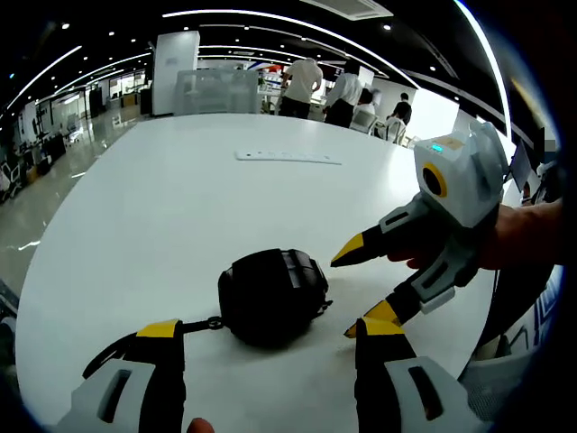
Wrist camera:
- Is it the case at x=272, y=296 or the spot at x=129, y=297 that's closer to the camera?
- the case at x=272, y=296
